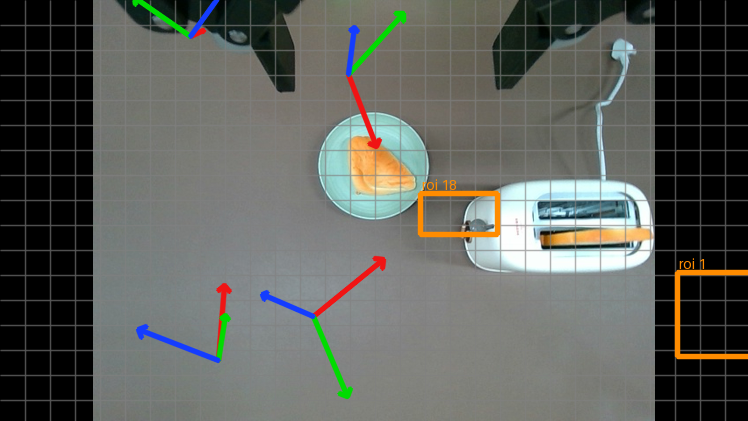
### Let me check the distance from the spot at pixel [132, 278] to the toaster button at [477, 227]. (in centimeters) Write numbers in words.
Sixty centimetres.

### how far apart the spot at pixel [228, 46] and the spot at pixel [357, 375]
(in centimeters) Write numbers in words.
Sixty-seven centimetres.

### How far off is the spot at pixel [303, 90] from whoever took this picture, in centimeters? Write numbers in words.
Sixty-five centimetres.

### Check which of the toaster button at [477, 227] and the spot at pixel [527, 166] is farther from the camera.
The spot at pixel [527, 166].

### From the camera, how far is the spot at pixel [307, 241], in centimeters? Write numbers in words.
Sixty-two centimetres.

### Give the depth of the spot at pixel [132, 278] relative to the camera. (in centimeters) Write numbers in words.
Sixty centimetres.

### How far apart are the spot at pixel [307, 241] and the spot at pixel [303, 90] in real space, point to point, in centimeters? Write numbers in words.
Twenty-nine centimetres.

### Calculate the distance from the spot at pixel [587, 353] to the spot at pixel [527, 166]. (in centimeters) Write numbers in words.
Thirty-five centimetres.

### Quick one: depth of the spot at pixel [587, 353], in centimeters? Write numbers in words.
Fifty-nine centimetres.

